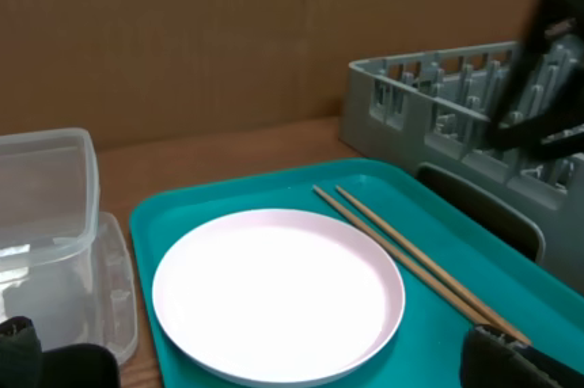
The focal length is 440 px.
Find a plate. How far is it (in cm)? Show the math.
Pixel: (280, 288)
Edges: (154, 299), (404, 299)
Apparent size = 404 - 154 = 250 px
Actual size ≈ 18.1 cm
Distance = focal length × actual size / apparent size = 440 × 18.1 / 250 = 31.9 cm
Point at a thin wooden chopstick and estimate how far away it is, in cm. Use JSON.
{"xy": [448, 280], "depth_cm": 35.4}
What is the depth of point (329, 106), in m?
0.684
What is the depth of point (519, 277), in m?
0.360
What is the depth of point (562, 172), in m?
0.363
